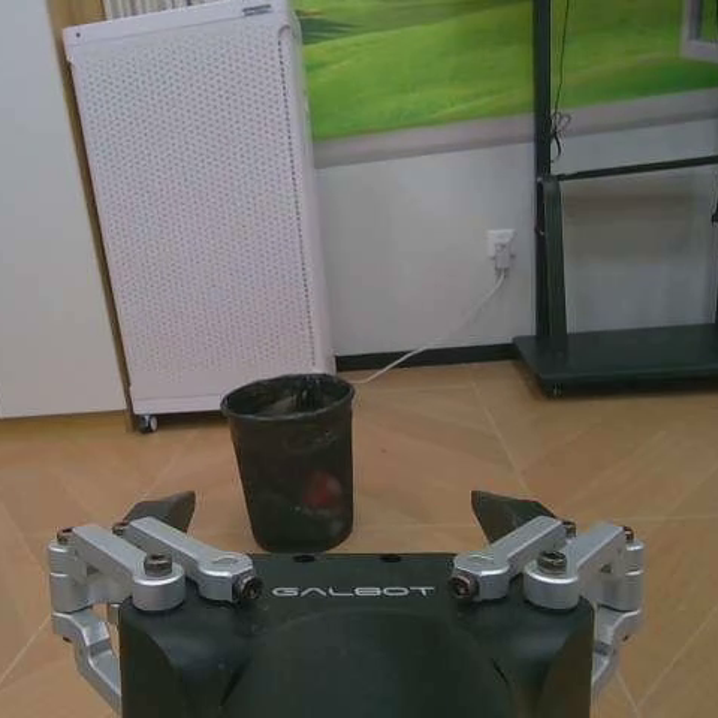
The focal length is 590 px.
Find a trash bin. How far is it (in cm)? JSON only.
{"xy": [290, 422], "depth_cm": 91.4}
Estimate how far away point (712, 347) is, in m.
1.590
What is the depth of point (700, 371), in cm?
147.4
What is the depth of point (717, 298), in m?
1.863
